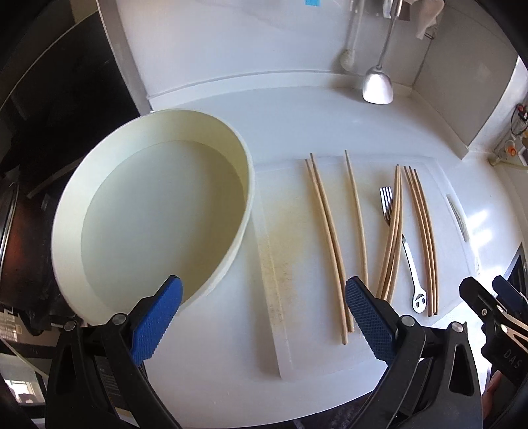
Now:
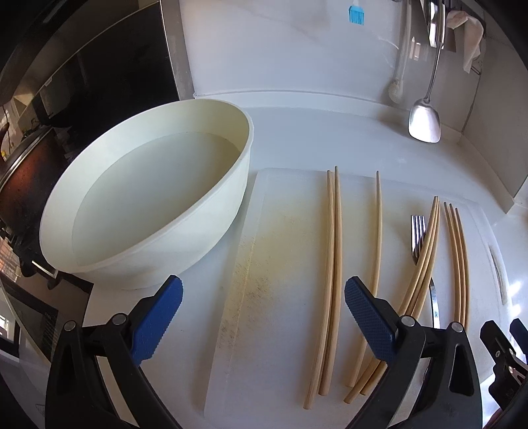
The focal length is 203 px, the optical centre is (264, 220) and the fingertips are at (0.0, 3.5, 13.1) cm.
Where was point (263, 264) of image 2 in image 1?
[281, 253]
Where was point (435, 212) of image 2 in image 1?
[398, 179]
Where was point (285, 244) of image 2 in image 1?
[292, 232]
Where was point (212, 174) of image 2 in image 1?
[205, 181]
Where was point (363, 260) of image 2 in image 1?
[350, 229]
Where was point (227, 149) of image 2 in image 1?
[210, 154]
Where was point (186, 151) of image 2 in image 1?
[168, 165]
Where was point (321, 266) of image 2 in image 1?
[322, 242]
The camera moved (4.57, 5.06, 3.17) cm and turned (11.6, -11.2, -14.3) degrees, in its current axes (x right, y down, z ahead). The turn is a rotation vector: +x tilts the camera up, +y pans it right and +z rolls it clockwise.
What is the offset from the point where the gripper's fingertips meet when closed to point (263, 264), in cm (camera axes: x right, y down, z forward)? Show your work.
In image 1: (281, 253)
Lens distortion: small
Without the rotation = (281, 253) rotated by (-11.6, 11.2, 14.3) degrees = (309, 308)
Disparity in x = 309 - 263 = 46 px
Pixels from centre = 309 - 264 = 45 px
Depth = (focal length * move right - pixels from centre * move ahead) / disparity = (203 * 4.57 - 45 * 3.17) / 46 = (927.71 - 142.65) / 46 = 785.06 / 46 = 17.1 cm
Right of the camera = (x - centre x) * depth / focal length = (263 - 264) * 17.1 / 203 = -0.1 cm
Down from the camera = (y - centre y) * depth / focal length = (264 - 220) * 17.1 / 203 = 3.7 cm
Offset = (right, down, depth) - fingertips = (-0.1, 3.7, 17.1) - (0.0, 3.5, 13.1) = (-0.1, 0.2, 4.0) cm
Would closing now pinch that exact spot? no
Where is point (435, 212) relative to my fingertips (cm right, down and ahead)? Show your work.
In image 1: (398, 179)
Lens distortion: large, but it has little effect on this depth
Without the rotation = (398, 179) rotated by (-11.6, 11.2, 14.3) degrees = (465, 262)
Disparity in y = 262 - 212 = 50 px
Pixels from centre = 262 - 220 = 42 px
Depth = (focal length * move down - pixels from centre * move ahead) / disparity = (203 * 5.06 - 42 * 3.17) / 50 = (1027.18 - 133.14) / 50 = 894.04 / 50 = 17.9 cm
Right of the camera: about 20.5 cm
Down from the camera: about -1.0 cm
Offset = (right, down, depth) - fingertips = (20.5, -1.0, 17.9) - (0.0, 3.5, 13.1) = (20.5, -4.5, 4.8) cm
Would closing now pinch that exact spot? no
